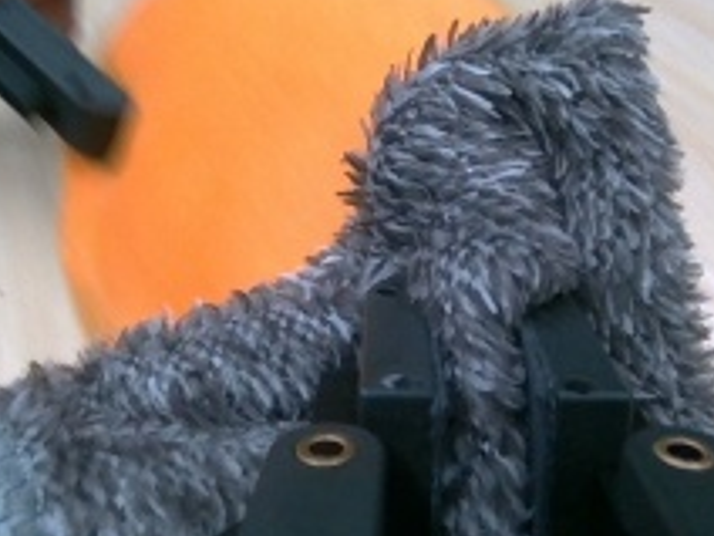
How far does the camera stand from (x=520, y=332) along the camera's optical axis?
87 mm

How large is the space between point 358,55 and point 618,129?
5.8 cm

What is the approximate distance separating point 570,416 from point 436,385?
0.01 metres

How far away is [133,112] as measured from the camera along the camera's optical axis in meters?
0.15

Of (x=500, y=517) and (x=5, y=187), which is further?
(x=5, y=187)

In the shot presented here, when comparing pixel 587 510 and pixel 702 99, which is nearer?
pixel 587 510

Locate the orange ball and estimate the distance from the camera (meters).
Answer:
(234, 96), 0.151 meters

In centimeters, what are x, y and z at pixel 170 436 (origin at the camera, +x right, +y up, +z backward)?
(-2.3, -2.1, -9.2)

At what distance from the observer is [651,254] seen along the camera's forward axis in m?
0.09

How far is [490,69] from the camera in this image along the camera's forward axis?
0.10 metres

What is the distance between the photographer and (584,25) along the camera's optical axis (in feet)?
0.30

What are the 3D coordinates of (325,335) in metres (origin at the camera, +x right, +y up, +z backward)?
(-0.004, -0.009, -0.097)

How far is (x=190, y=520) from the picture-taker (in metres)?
0.09

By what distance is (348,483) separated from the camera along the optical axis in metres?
0.07

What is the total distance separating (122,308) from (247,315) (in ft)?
0.16

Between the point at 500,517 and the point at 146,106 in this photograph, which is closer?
the point at 500,517

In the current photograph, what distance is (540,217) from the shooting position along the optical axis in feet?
0.30

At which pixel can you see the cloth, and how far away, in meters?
(520,197), 0.091 meters

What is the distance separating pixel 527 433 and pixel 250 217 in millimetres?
73
